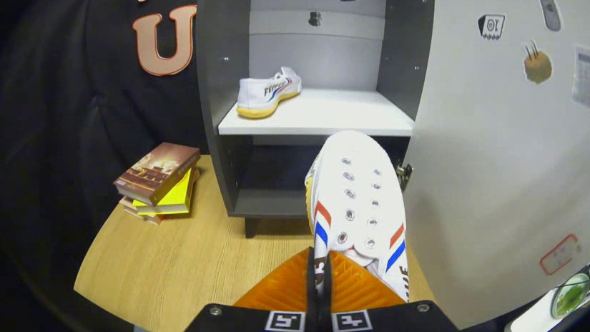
In this photo, does the matching white shoe near 268,94 lie less than 20 inches from the point the shot was taken from?
1: No 2: Yes

2

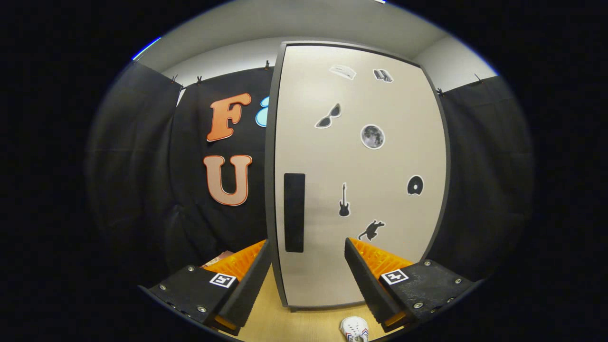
In this photo, does pixel 338,103 lie less than 4 inches from the point the shot was taken from?
1: No 2: Yes

1

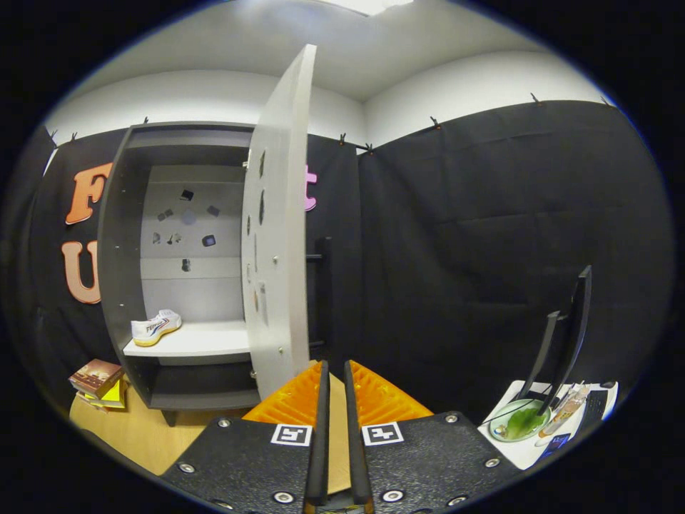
In this photo, does pixel 387,246 lie less than 20 inches from the point the shot was taken from?
1: Yes 2: No

2

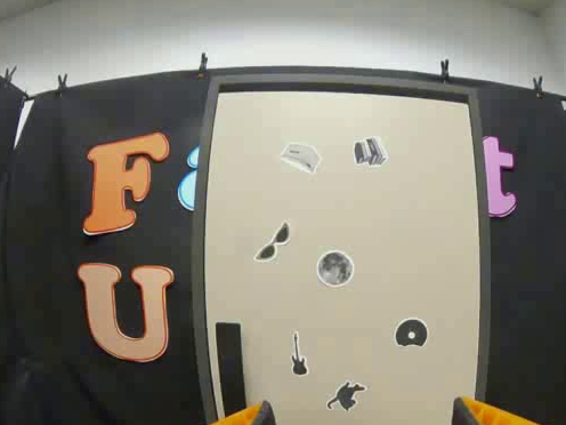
In this photo, does the cabinet near 344,304 lie less than 20 inches from the point the shot was taken from?
1: No 2: Yes

2

